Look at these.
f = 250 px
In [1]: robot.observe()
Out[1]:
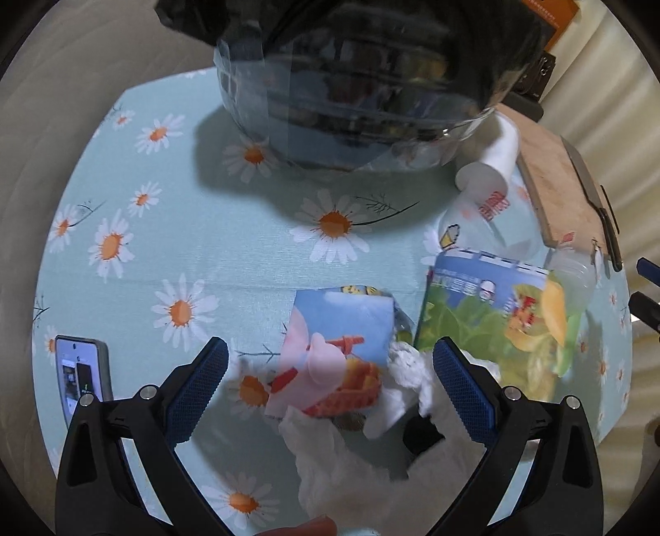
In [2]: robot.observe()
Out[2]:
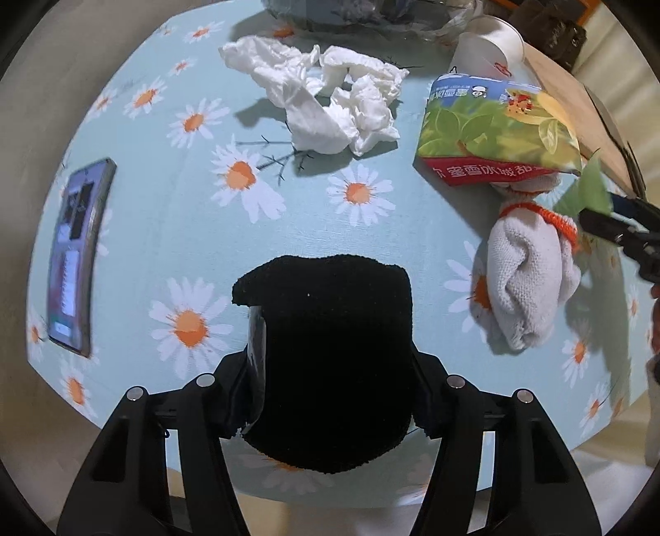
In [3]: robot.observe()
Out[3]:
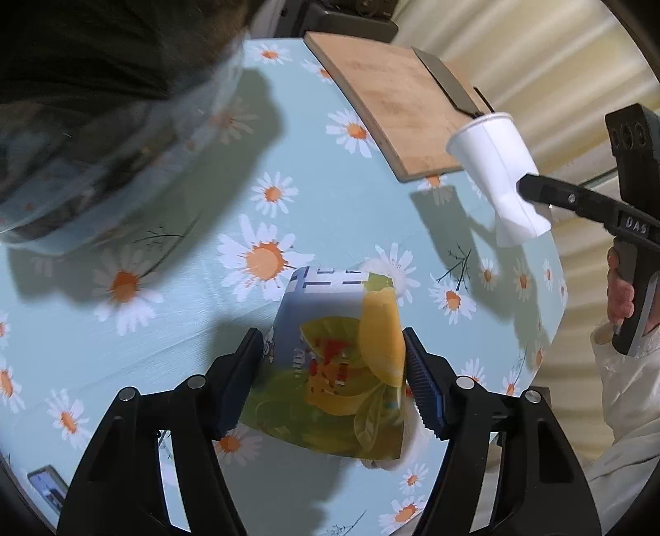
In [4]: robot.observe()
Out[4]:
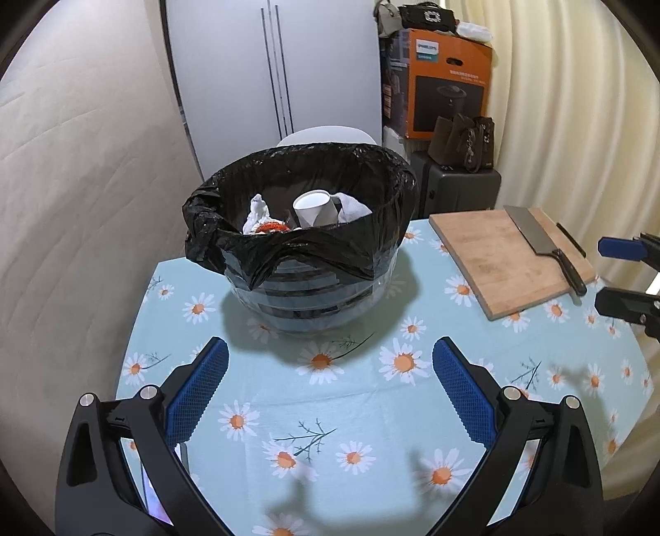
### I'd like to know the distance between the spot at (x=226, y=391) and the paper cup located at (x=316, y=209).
Approximately 27.1 cm.

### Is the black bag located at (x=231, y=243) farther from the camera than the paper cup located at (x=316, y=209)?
No.

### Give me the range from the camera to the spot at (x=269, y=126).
Approximately 108.7 cm.

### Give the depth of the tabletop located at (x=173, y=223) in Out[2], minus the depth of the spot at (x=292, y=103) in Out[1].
2.8 cm.

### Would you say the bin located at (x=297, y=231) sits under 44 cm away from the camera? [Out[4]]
Yes.

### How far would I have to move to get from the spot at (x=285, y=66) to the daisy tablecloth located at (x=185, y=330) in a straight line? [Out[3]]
Approximately 28.4 cm.

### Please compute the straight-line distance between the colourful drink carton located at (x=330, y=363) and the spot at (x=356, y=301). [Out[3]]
Approximately 2.6 cm.

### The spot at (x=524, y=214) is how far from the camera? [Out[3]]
Approximately 13.3 cm.

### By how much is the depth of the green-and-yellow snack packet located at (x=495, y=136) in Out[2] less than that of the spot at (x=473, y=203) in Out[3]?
17.8 cm.

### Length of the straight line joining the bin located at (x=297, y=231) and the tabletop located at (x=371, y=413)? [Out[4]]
Approximately 21.5 cm.

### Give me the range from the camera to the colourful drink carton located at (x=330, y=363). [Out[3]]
Approximately 9.2 cm.

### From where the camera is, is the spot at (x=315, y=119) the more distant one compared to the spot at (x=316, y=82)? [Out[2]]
No.

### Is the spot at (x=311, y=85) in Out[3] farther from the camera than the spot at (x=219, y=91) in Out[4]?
No.

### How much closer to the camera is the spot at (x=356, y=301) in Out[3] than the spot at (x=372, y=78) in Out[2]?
2.6 cm.

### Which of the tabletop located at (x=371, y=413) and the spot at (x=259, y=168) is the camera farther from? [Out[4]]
The spot at (x=259, y=168).

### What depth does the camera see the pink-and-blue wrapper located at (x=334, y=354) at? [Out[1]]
Approximately 13.5 cm.

